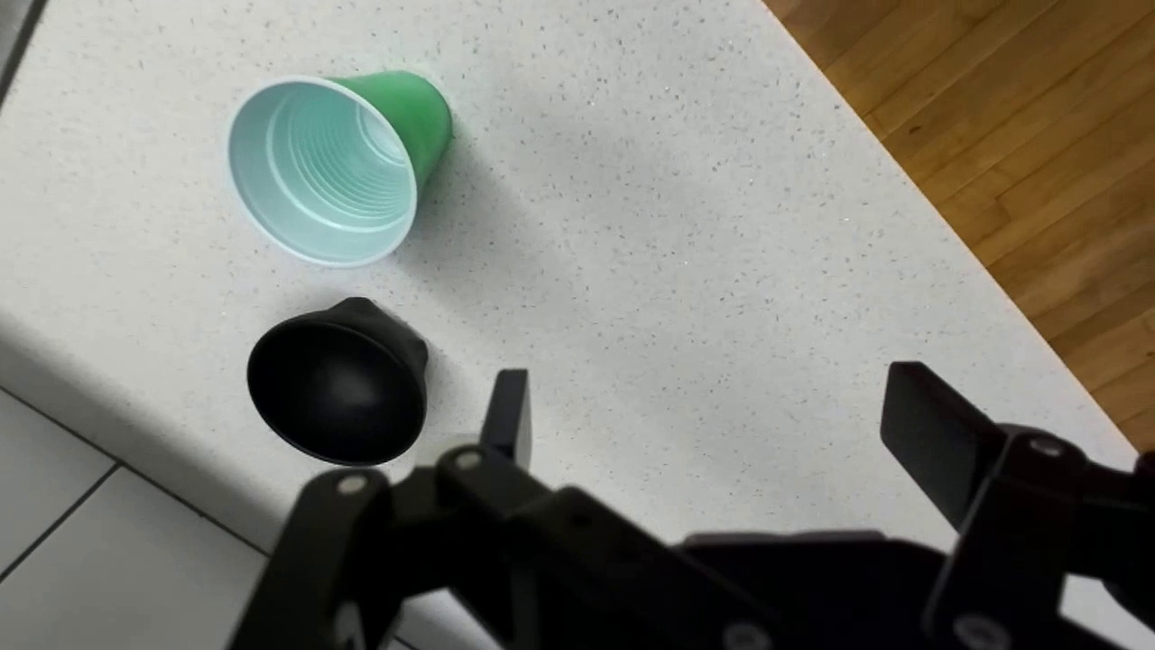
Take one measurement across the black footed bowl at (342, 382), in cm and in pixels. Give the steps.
Actual span ≈ 12.1 cm
Edges: (247, 381), (425, 381)
Span in pixels = 425 - 247 = 178 px
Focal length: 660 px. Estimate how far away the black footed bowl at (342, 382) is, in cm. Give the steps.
Distance = focal length × actual span / span in pixels = 660 × 12.1 / 178 = 44.9 cm
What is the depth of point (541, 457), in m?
0.530
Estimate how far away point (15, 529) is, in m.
0.462
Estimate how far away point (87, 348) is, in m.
0.523
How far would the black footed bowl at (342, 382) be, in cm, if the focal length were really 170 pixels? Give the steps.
Distance = focal length × actual span / span in pixels = 170 × 12.1 / 178 = 11.6 cm
